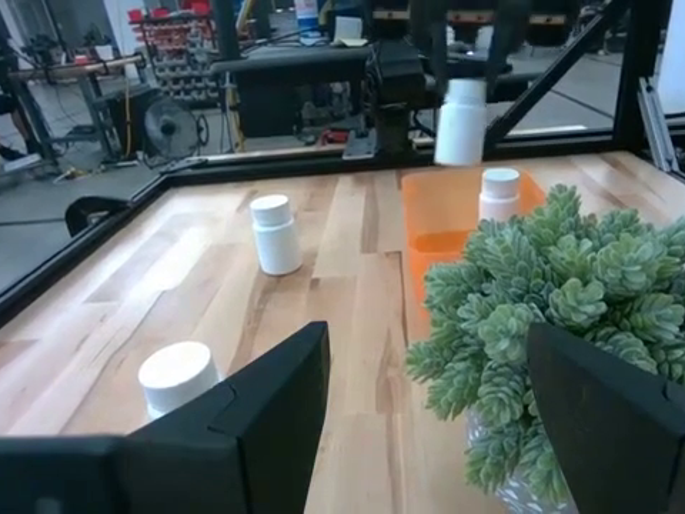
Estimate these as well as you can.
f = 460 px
> Distance of point 13,410 from the lens? In centimeters, please. Just the number.
35.9
> Distance of point 517,246 from the lens? In centimeters, please. Just the number.
15.9
> Distance of point 134,160 from the lens? In centimeters, please. Just the number.
333.5
> Distance of point 301,319 from the lens? In centimeters, please. Just the number.
40.4
> Distance of point 266,334 from the lens? In centimeters, please. Just the number.
39.2
> Distance of point 62,281 from the lens? In centimeters, please. Just the number.
51.6
